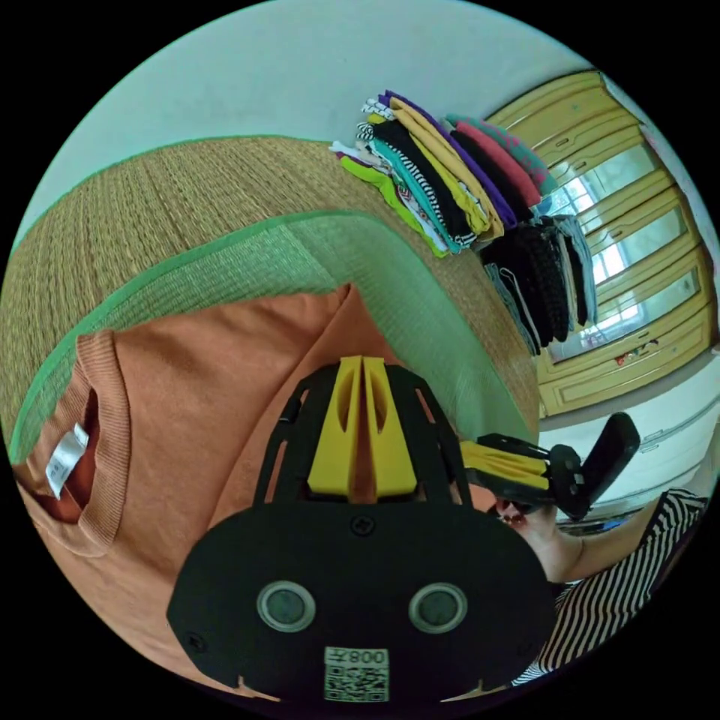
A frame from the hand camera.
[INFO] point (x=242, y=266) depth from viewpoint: 15.5 centimeters
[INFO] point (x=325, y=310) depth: 16.9 centimeters
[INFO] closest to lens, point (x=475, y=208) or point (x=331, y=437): point (x=331, y=437)
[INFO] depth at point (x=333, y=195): 26.5 centimeters
